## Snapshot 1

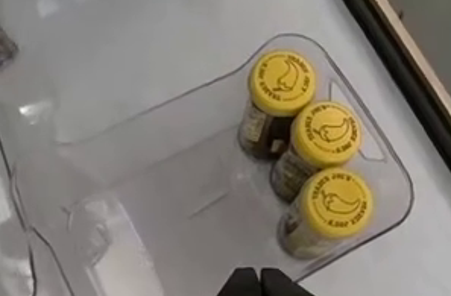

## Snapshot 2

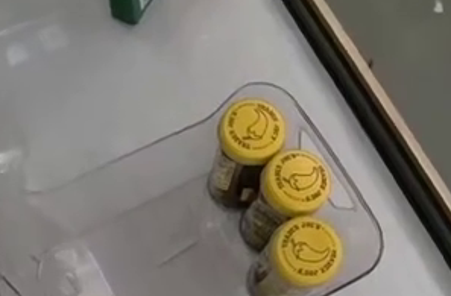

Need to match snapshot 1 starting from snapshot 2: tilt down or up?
Down
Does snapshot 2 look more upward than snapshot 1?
Yes
